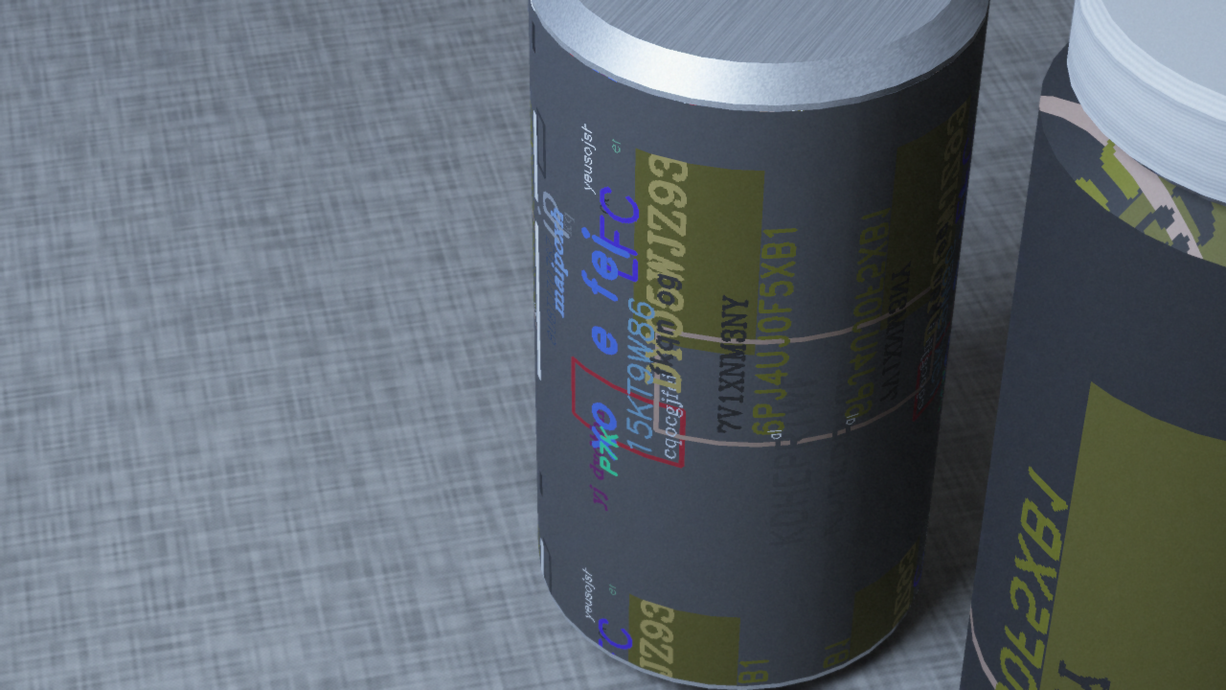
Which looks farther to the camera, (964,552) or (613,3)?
(964,552)

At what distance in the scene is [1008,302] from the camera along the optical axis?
49.3 cm

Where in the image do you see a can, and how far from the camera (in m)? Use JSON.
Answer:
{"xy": [743, 319], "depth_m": 0.359}

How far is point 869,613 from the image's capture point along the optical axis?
408 millimetres

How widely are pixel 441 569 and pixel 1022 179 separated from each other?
0.163 m

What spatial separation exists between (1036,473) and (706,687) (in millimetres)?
85

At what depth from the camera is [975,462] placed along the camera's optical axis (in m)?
0.457

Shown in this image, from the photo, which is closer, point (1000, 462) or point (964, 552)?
point (1000, 462)

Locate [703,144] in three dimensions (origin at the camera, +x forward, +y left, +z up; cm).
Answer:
(34.1, -1.2, 2.7)

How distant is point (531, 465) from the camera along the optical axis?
17.92 inches

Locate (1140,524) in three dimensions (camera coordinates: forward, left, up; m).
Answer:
(0.332, -0.070, -0.024)

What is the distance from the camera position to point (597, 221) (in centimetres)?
35.9

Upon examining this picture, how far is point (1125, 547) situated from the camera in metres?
0.336

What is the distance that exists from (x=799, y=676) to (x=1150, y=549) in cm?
8.9

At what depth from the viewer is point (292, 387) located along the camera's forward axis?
1.547ft

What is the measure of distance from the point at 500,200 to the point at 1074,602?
0.659 feet

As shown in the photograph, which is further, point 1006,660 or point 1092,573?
point 1006,660

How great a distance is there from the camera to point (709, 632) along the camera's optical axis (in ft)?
1.312
